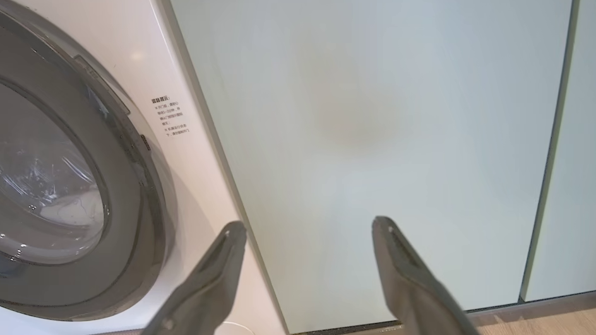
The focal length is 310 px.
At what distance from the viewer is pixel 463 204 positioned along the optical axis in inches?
16.58

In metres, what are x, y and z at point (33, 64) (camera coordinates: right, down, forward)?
(-0.274, -0.107, 0.325)

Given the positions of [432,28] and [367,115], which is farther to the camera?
[367,115]

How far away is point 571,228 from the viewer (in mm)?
426

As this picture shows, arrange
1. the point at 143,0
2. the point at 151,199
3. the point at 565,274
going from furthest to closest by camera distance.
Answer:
the point at 565,274, the point at 151,199, the point at 143,0

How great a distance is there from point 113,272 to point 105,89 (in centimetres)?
26.6

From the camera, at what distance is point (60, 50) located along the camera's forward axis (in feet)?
1.05

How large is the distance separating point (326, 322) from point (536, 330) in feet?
1.31

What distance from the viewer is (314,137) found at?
0.38 metres

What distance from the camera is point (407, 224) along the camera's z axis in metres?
0.44

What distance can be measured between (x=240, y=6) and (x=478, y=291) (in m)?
0.55

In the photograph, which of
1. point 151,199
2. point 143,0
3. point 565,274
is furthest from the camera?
point 565,274

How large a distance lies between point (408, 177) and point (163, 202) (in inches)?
12.63

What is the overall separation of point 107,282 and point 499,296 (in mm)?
635

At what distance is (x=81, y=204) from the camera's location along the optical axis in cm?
44.2

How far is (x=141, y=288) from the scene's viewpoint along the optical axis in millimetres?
449

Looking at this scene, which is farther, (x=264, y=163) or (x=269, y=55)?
(x=264, y=163)

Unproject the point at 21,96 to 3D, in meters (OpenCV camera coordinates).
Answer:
(-0.320, -0.082, 0.361)

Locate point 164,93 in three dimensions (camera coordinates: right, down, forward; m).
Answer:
(-0.152, -0.084, 0.363)

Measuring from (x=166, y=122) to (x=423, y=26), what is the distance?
308 mm

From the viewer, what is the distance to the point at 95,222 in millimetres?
444

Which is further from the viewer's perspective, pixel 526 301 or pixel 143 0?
pixel 526 301

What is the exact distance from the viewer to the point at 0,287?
47.8 cm
